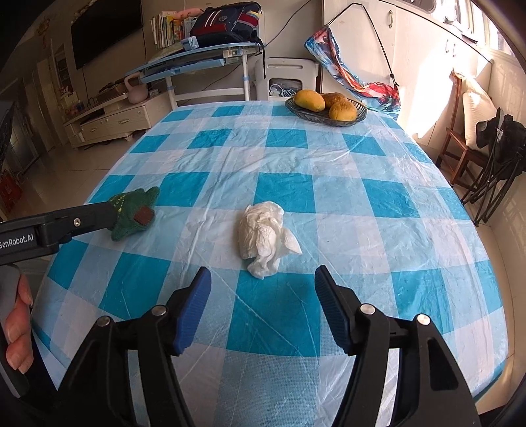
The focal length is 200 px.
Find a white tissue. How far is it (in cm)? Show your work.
Position in the image: (265, 240)
Endpoints: (240, 249), (286, 228)
Span in the image = sqrt((286 - 240)^2 + (249 - 228)^2) = 51 px
Actual span ≈ 3.5 cm
Depth = focal length * actual span / span in the image = 200 * 3.5 / 51 = 13.7 cm
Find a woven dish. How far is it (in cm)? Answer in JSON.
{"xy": [318, 117], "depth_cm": 27.2}
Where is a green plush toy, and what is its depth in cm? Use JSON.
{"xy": [134, 206], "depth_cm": 15.0}
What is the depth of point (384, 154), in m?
0.230
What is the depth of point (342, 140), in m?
0.253
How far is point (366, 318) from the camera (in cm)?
6.5
